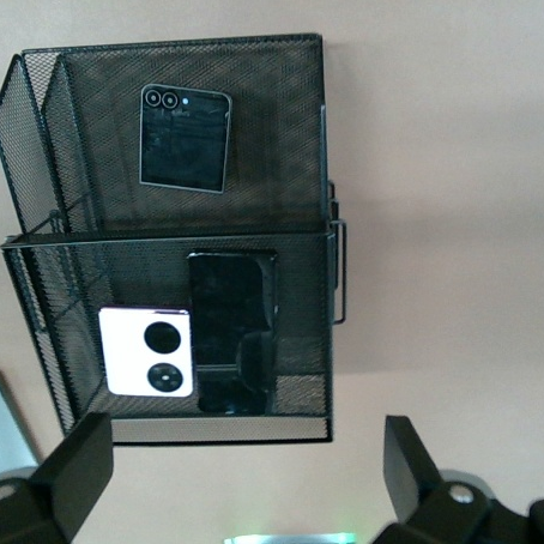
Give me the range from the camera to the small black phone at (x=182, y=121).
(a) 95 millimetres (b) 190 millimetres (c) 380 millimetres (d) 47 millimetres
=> (c) 380 millimetres
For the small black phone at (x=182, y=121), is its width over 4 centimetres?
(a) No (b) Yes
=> (b) Yes
